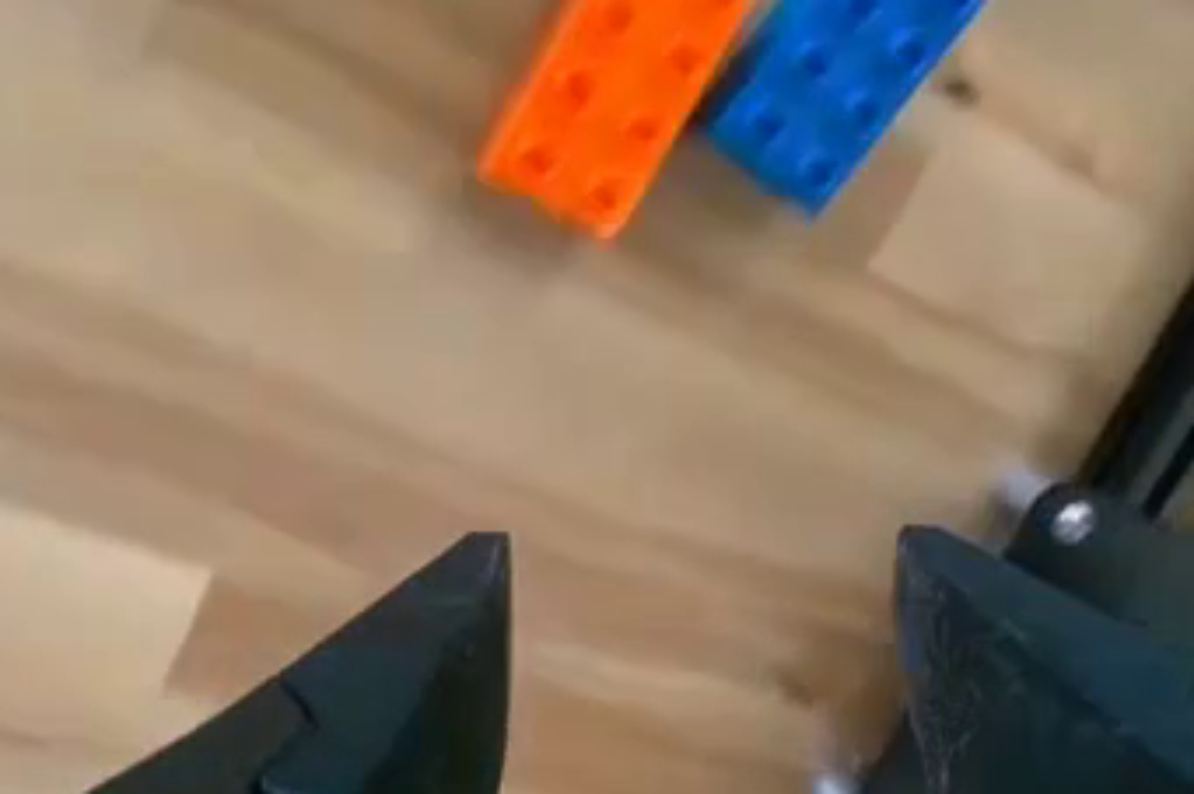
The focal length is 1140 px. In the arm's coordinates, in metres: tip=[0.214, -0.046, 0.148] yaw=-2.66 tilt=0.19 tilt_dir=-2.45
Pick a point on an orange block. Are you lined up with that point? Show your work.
Orange block: pixel (653, 12)
Where the gripper would land: (525, 244)
Gap right in the picture ≈ 0.024 m
Gap up in the picture ≈ 0.051 m
Picture right, in the arm's axes = (cos(yaw), sin(yaw)) = (cos(-2.66), sin(-2.66)) = (-0.886, -0.463)
Picture up, in the arm's axes = (-sin(yaw), cos(yaw)) = (0.463, -0.886)
Move = gap right × picture right + gap up × picture up = 0.024 × (-0.886, -0.463) + 0.051 × (0.463, -0.886) = (0.002, -0.056) m
Goal = tip + move = (0.214, -0.046) + (0.002, -0.056) = (0.216, -0.102) m
Distance to move = √(0.002² + (-0.056)²) = 0.056 m
Lined up (within 0.02 m)? 0.056 ≥ 0.02, so no
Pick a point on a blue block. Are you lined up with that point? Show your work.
Blue block: pixel (856, 33)
Where the gripper would land: (525, 244)
Gap right in the picture ≈ 0.068 m
Gap up in the picture ≈ 0.047 m
Picture right, in the arm's axes = (cos(yaw), sin(yaw)) = (cos(-2.66), sin(-2.66)) = (-0.886, -0.463)
Picture up, in the arm's axes = (-sin(yaw), cos(yaw)) = (0.463, -0.886)
Move = gap right × picture right + gap up × picture up = 0.068 × (-0.886, -0.463) + 0.047 × (0.463, -0.886) = (-0.038, -0.073) m
Goal = tip + move = (0.214, -0.046) + (-0.038, -0.073) = (0.176, -0.119) m
Distance to move = √((-0.038)² + (-0.073)²) = 0.082 m
Lined up (within 0.02 m)? 0.082 ≥ 0.02, so no
